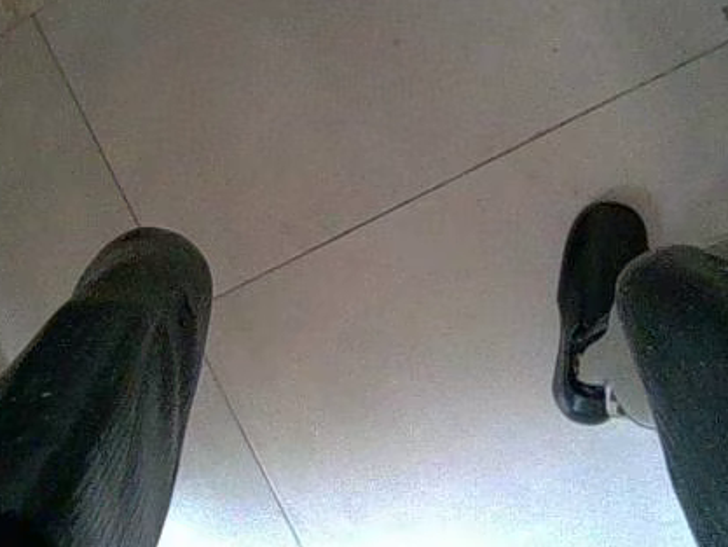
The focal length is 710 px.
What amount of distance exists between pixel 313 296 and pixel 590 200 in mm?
273

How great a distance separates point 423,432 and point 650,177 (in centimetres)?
31.6

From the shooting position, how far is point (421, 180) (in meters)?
0.65

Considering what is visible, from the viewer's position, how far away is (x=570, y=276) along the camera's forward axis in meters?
0.62

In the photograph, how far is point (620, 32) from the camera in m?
0.59

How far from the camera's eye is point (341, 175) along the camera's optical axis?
66.2 cm

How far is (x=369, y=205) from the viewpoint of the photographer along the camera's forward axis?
0.66 meters

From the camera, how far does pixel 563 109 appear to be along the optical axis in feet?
2.01

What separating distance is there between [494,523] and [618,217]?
12.43 inches

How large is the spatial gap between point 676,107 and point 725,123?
0.04 metres

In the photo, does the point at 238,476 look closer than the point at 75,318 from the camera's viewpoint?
No

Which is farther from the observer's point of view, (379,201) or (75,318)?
(379,201)

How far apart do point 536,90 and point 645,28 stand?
102 millimetres

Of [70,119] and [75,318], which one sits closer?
[75,318]

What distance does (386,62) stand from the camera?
63.4cm

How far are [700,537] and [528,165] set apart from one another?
1.859 ft

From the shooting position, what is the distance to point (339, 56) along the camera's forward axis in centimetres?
64.3

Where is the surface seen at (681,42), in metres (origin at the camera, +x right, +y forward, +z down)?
(0.269, 0.583, -0.195)

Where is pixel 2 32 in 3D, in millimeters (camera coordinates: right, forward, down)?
(-371, 714, -248)

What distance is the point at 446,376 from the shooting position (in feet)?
2.22

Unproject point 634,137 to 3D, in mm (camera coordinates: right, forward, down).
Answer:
(235, 604, -118)
